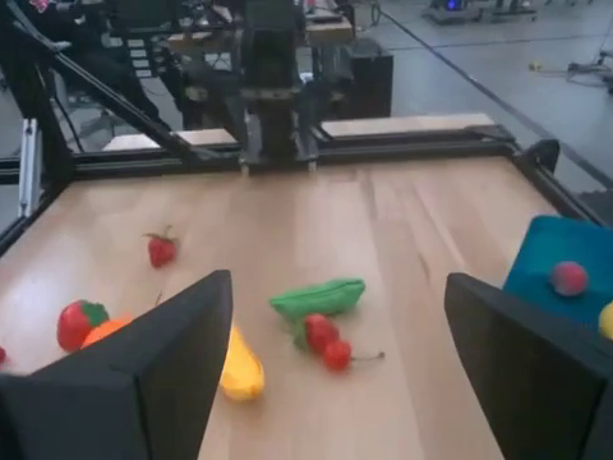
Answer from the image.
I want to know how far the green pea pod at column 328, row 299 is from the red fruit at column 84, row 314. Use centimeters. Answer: 22.7 centimeters
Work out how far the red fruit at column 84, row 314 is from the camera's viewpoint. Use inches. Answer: 15.0 inches
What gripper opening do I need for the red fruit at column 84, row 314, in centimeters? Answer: 4.7 centimeters
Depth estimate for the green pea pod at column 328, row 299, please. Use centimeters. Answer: 40.0 centimeters
